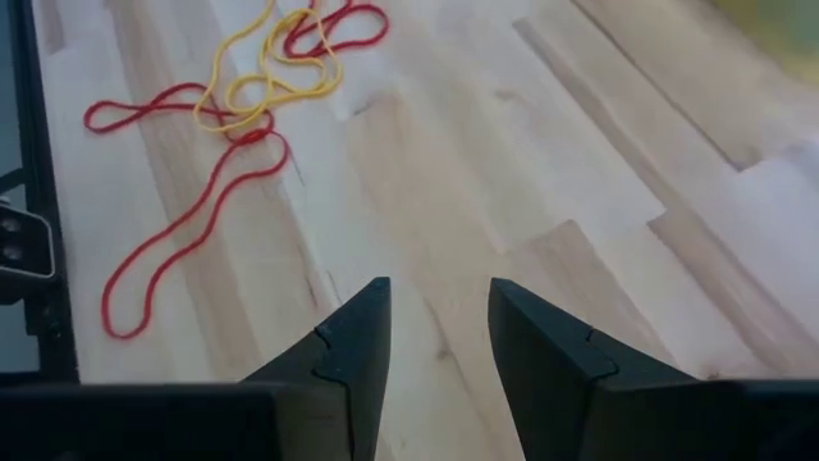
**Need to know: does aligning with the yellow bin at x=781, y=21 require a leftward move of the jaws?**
nope

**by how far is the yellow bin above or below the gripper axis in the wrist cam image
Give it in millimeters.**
85 millimetres up

